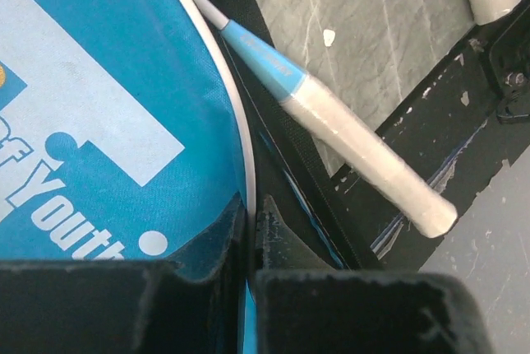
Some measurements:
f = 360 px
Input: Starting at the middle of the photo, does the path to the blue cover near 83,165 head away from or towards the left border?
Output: towards
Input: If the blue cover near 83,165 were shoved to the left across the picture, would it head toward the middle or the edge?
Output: the edge
